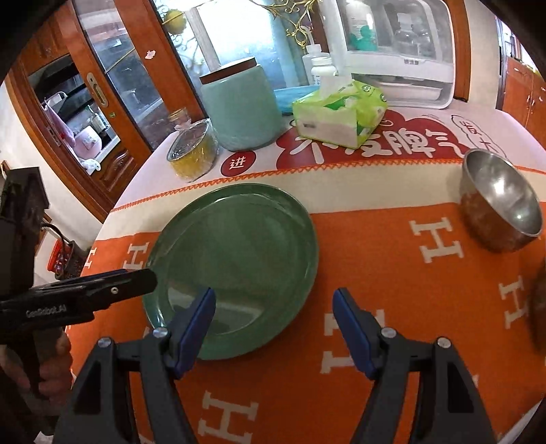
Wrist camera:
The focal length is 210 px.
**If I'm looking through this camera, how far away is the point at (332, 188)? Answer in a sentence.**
From the lens, the point at (332, 188) is about 8 inches away.

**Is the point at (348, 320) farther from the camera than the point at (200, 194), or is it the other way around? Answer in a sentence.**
Between the point at (200, 194) and the point at (348, 320), the one that lies farther from the camera is the point at (200, 194).

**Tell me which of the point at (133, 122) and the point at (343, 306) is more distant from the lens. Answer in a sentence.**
For the point at (133, 122) versus the point at (343, 306), the deeper object is the point at (133, 122).

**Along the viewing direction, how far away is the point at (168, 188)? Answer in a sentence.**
Along the camera's viewing axis, the point at (168, 188) is 12 inches out.

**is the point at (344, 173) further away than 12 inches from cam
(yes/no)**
no

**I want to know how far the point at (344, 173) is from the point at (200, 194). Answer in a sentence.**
The distance separating the point at (344, 173) and the point at (200, 194) is roughly 7 inches.

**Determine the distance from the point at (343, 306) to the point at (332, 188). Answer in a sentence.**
The segment joining the point at (343, 306) and the point at (332, 188) has a length of 6 inches.

